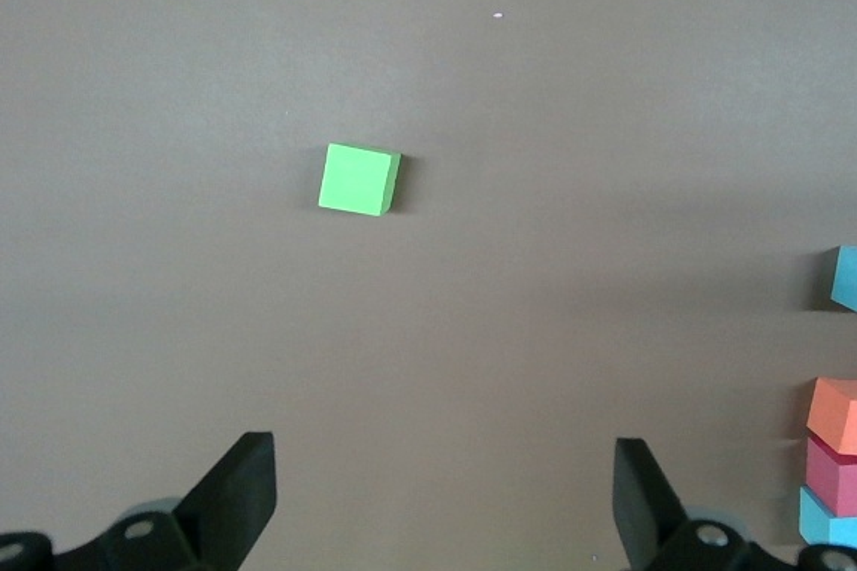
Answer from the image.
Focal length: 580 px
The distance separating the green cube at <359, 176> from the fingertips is 16.1 in.
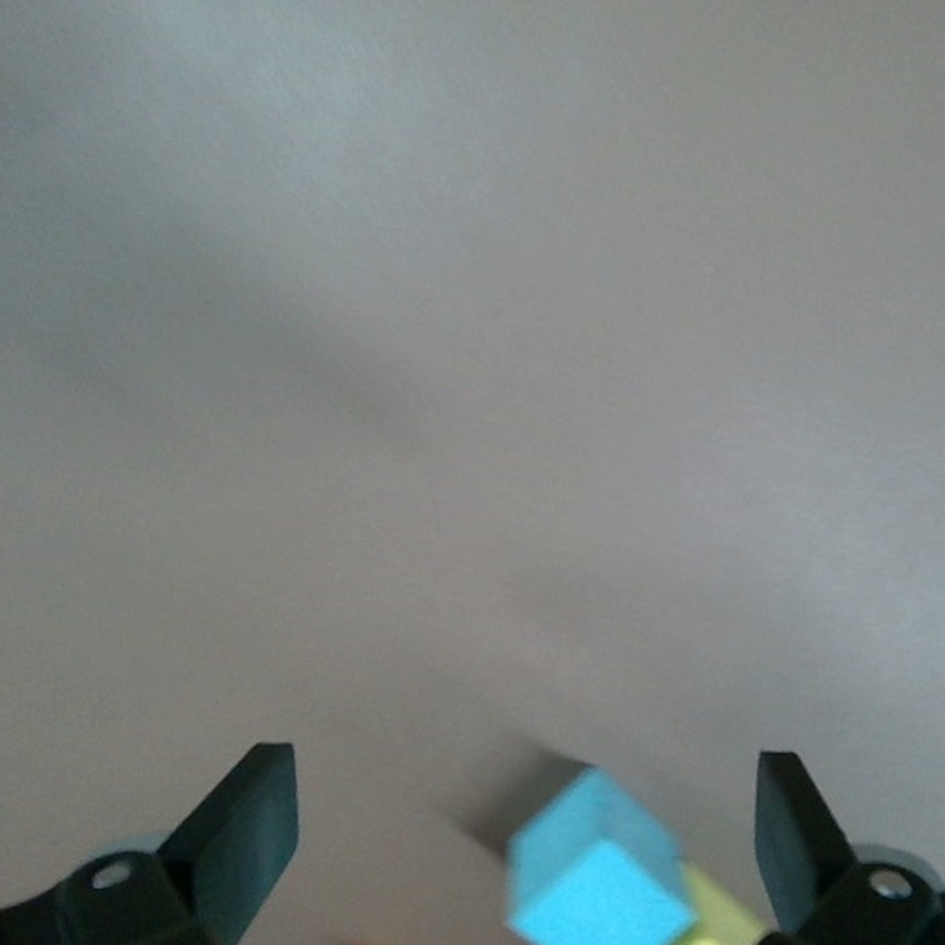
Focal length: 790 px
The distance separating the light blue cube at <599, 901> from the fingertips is 8.6 in.
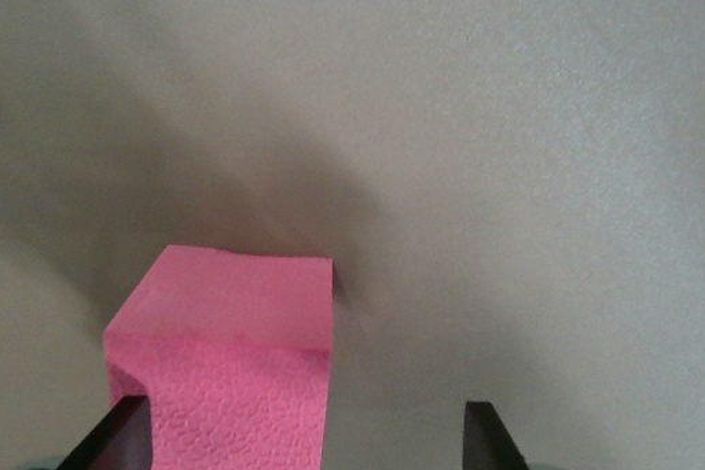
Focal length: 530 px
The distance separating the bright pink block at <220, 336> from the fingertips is 1.8 in.
